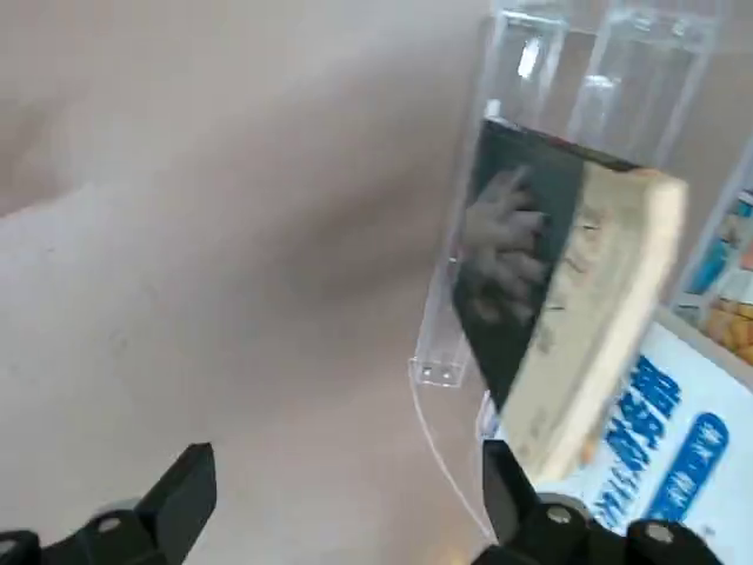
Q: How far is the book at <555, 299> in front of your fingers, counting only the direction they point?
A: 8.4 centimeters
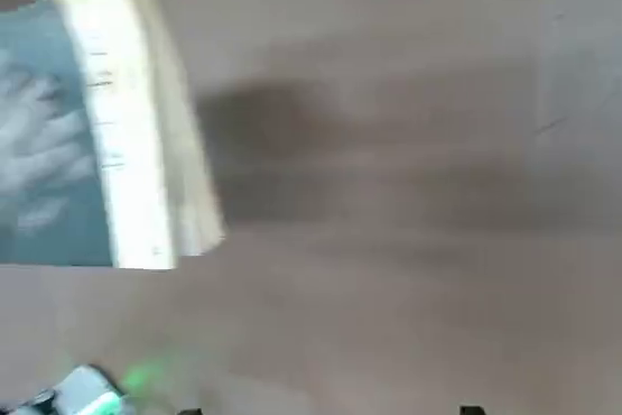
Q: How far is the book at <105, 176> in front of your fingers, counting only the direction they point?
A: 21.2 centimeters
